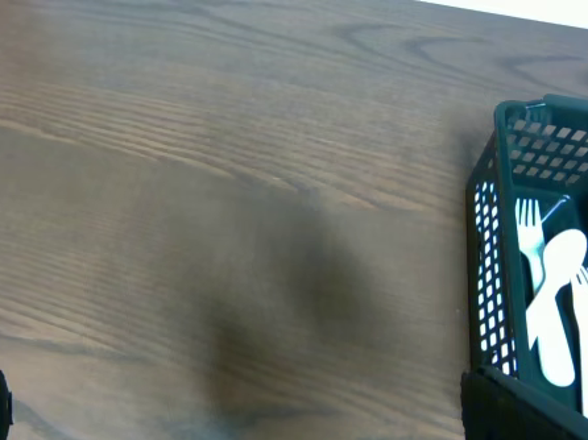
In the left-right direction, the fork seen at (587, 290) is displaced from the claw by 264 millimetres right.
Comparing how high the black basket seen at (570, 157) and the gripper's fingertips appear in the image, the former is higher.
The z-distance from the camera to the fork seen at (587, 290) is 337 millimetres.
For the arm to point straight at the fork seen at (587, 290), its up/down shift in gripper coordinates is 114 millimetres down.
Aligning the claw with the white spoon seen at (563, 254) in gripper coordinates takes 254 millimetres right and 94 millimetres down.
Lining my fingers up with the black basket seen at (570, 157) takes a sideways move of 273 millimetres right.
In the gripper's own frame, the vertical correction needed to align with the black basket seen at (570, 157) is 27 millimetres down.
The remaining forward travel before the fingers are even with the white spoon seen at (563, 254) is 238 millimetres.
